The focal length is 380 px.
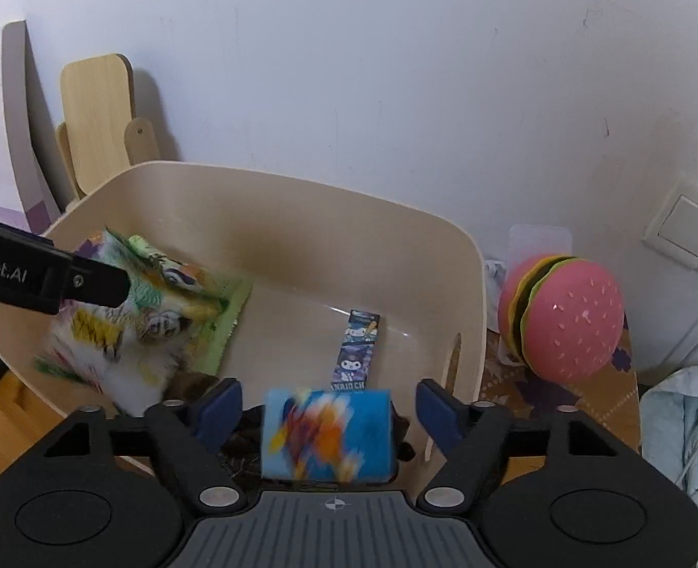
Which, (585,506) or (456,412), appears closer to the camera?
(585,506)

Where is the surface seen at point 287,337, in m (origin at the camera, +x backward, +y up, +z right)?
(-0.293, -0.042, -0.048)

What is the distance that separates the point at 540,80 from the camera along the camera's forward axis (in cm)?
24.5

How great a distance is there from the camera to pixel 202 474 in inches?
2.36

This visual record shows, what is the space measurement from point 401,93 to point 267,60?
11.0cm

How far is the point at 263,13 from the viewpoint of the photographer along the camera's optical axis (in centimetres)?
23.0

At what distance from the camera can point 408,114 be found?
0.28 metres

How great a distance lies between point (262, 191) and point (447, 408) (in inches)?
8.68

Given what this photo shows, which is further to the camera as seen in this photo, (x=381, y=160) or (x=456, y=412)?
(x=381, y=160)

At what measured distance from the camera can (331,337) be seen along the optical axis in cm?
29.2

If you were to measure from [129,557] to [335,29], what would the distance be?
309mm

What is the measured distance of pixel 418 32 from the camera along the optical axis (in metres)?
0.24

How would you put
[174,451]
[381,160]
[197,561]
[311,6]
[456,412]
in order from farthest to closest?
[381,160]
[311,6]
[456,412]
[174,451]
[197,561]

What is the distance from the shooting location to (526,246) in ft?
0.82

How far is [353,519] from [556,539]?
0.104 feet

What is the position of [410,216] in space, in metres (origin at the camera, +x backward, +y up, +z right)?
(-0.247, 0.045, 0.041)

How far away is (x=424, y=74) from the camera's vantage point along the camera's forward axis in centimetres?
26.1
